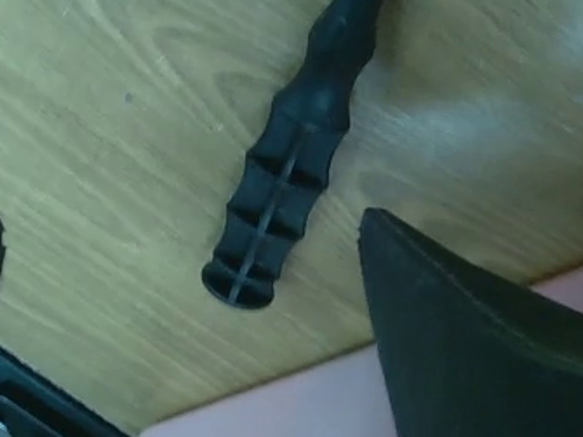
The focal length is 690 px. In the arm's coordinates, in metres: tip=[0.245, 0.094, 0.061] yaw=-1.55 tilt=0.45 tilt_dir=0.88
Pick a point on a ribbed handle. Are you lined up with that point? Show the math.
Ribbed handle: at (282, 188)
Spot straight below the gripper: (243, 117)
Gap right in the image ~ 0.016 m
Gap up in the image ~ -0.010 m
Image right, in the arm's axes = (cos(yaw), sin(yaw)) = (cos(-1.55), sin(-1.55)) = (0.021, -1.000)
Image up, in the arm's axes = (-sin(yaw), cos(yaw)) = (1.000, 0.021)
Move = gap right * image right + gap up * image up = 0.016 * (0.021, -1.000) + (-0.010) * (1.000, 0.021) = (-0.010, -0.016) m
Goal = tip + move = (0.245, 0.094) + (-0.010, -0.016) = (0.235, 0.078) m
Length of the move = sqrt((-0.010)**2 + (-0.016)**2) = 0.019 m
Lined up (within 0.02 m)? 0.019 < 0.02, so yes
